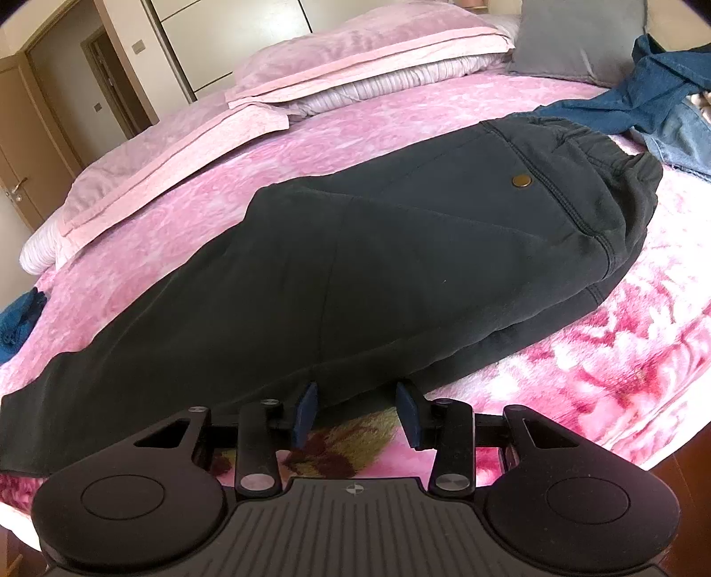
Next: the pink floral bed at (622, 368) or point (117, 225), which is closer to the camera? It's the pink floral bed at (622, 368).
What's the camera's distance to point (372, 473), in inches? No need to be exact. Roughly 6 in.
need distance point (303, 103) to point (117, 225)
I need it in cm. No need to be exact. Somewhere around 60 cm.
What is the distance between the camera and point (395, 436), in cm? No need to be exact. Approximately 15 cm.
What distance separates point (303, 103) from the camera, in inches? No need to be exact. About 27 in.
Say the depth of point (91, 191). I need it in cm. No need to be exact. 64 cm, roughly.
